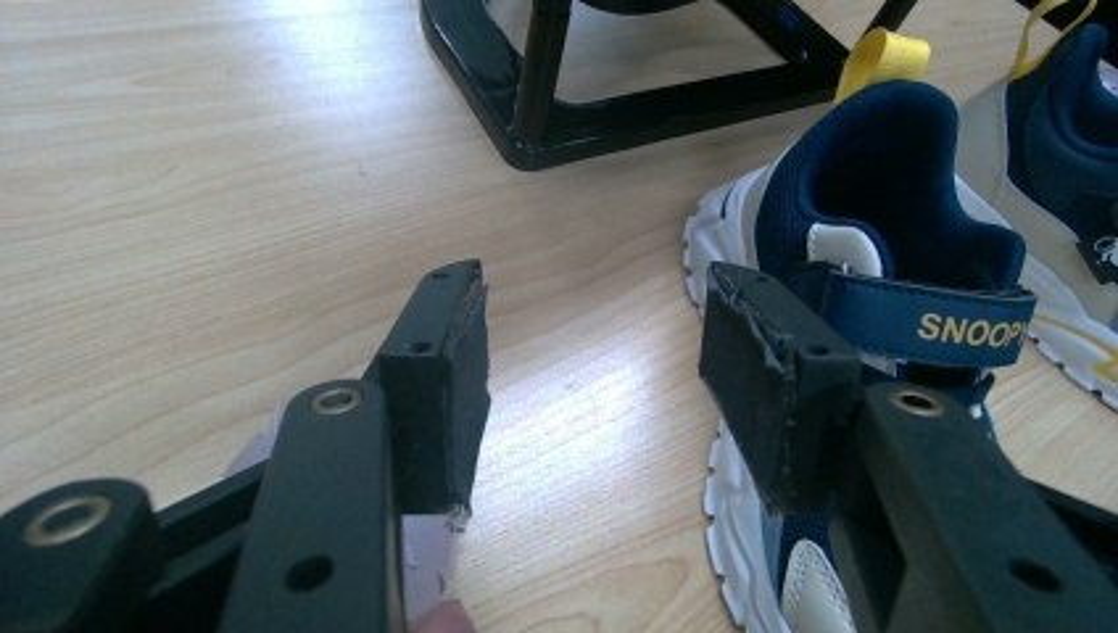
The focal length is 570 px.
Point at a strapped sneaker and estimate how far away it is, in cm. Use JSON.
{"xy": [1037, 133], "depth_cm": 25.3}
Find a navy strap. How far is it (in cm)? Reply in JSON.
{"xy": [911, 323], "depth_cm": 15.3}
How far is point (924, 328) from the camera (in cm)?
15.3
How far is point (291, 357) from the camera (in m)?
0.209
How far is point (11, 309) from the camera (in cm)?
19.9
